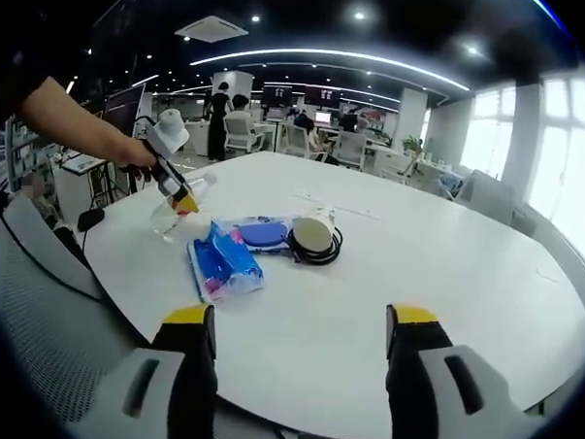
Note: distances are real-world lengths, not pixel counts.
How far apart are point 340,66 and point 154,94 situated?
5439mm

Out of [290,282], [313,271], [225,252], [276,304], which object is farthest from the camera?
[313,271]

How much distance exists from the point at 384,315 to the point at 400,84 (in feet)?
20.42

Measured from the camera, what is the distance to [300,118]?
233.3 cm

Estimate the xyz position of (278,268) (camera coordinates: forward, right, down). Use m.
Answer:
(0.349, -0.024, 0.085)

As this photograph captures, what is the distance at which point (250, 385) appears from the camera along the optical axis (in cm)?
16.6

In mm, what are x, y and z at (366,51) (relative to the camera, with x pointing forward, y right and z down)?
(2977, 1491, -3483)

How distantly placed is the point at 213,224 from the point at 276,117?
3624mm

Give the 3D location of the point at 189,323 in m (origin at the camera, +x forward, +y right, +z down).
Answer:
(0.082, -0.051, 0.051)

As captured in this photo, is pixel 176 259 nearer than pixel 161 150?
No

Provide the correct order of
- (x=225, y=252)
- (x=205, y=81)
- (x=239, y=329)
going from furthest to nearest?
(x=205, y=81) > (x=225, y=252) > (x=239, y=329)

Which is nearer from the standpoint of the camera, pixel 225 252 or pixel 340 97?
pixel 225 252

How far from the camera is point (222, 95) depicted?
300.0cm

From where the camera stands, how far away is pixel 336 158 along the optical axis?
119.01 inches

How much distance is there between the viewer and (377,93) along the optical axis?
4.71 meters

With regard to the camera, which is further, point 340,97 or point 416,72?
point 416,72

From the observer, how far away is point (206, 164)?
3.43 metres

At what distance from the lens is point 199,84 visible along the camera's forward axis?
4768mm

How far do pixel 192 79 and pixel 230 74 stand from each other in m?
1.23

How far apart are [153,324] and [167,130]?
29.8cm

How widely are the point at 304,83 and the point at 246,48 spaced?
2.17 metres

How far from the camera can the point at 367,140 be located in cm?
278.1

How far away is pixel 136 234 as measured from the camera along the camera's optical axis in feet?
1.19
